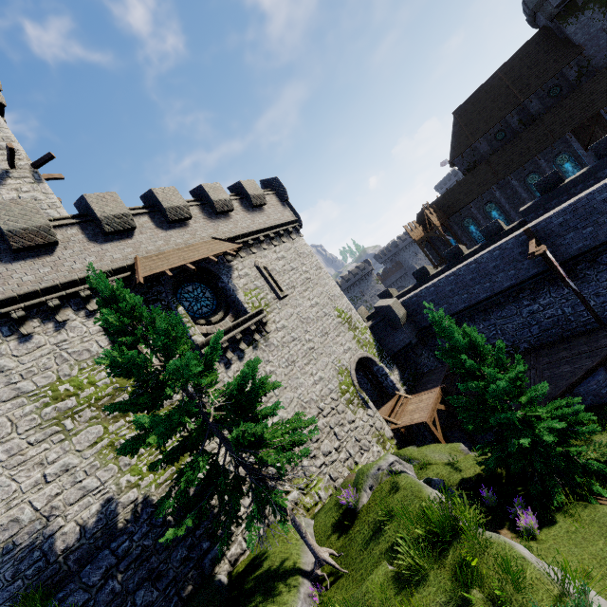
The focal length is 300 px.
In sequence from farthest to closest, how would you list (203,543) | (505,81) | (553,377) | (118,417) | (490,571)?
(505,81) > (553,377) > (118,417) > (203,543) > (490,571)

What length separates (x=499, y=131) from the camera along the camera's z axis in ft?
125

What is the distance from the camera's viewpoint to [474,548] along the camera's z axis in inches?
262

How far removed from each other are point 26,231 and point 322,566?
14743 millimetres

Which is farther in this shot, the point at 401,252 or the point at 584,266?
the point at 401,252

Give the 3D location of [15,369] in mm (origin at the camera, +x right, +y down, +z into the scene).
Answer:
(-8958, 2051, 9445)

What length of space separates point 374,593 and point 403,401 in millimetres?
13781

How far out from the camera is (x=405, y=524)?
8.29 meters

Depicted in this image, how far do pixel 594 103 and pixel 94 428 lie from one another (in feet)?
159

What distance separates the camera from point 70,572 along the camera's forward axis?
821 cm

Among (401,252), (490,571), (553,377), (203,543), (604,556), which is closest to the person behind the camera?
(490,571)

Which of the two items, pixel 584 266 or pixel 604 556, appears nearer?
pixel 604 556

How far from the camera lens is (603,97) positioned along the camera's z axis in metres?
30.3

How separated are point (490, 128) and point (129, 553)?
4993 centimetres

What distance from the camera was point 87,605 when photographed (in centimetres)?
768

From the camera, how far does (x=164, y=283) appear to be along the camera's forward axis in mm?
13781

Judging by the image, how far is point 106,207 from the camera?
12.8m

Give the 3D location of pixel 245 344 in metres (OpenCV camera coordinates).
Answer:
(-2.80, 1.98, 14.59)

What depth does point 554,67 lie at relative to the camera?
3338cm

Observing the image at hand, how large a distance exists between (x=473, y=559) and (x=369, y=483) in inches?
173

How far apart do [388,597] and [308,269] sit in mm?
16529

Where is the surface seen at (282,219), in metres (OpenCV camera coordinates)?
(-1.46, -5.76, 20.83)
